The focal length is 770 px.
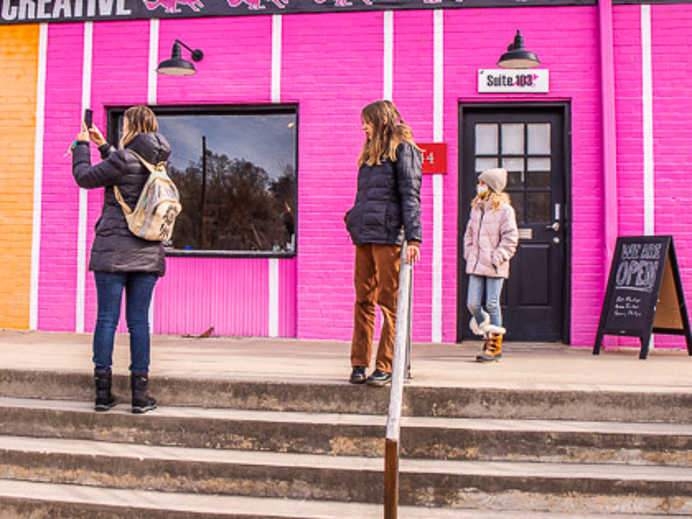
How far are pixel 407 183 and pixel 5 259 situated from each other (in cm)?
510

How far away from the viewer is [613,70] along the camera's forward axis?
7309mm

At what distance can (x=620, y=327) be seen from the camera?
6730 millimetres

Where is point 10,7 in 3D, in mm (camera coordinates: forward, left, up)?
(8043, 3591, 2700)

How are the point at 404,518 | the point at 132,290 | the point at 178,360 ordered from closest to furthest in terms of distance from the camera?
the point at 404,518
the point at 132,290
the point at 178,360

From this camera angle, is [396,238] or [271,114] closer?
[396,238]

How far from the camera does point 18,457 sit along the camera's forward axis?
4.40 meters

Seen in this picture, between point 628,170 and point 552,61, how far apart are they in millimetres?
1266

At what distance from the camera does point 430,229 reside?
745cm

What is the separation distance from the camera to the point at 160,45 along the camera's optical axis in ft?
25.9

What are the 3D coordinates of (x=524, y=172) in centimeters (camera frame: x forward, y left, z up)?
(755, -174, 86)

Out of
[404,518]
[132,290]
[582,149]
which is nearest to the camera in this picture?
[404,518]

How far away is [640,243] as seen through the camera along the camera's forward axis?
690 cm

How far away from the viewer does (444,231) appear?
744 centimetres

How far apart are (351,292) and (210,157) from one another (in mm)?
2089

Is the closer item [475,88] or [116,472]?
[116,472]

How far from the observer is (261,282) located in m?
7.78

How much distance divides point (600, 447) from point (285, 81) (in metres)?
4.82

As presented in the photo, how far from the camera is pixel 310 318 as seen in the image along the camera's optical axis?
24.9 feet

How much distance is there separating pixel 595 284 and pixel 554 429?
125 inches

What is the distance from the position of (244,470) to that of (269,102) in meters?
4.45

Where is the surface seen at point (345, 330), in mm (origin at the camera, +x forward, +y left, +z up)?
(7536, 12, -679)

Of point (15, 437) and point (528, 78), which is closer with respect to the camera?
point (15, 437)
